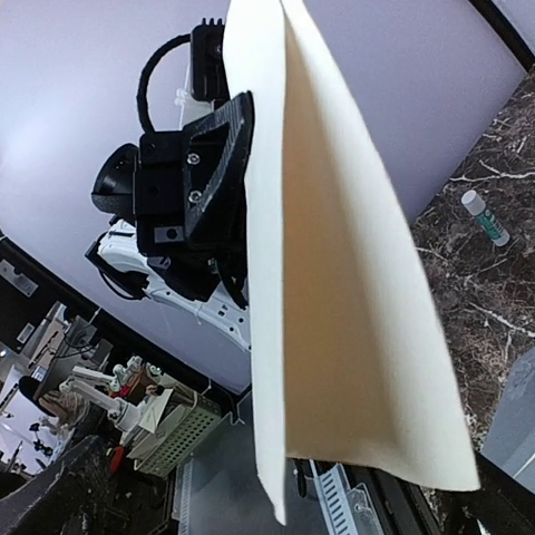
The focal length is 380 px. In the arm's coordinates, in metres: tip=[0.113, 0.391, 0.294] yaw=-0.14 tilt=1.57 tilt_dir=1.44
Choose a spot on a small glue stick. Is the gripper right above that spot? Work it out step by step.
Small glue stick: at (472, 200)
Going straight down, the gripper lands: below the image
Gap right in the image ≈ 0.145 m
Gap up in the image ≈ 0.354 m
Image right, in the arm's axes = (cos(yaw), sin(yaw)) = (cos(-0.14), sin(-0.14)) = (0.990, -0.140)
Image up, in the arm's axes = (-sin(yaw), cos(yaw)) = (0.140, 0.990)
Move = gap right × image right + gap up × image up = 0.145 × (0.990, -0.140) + 0.354 × (0.140, 0.990) = (0.193, 0.330) m
New position = tip + move = (0.113, 0.391) + (0.193, 0.330) = (0.306, 0.721) m
Length of the move = √(0.193² + 0.330²) = 0.382 m
Lined up (within 0.02 m)? 0.382 ≥ 0.02, so no
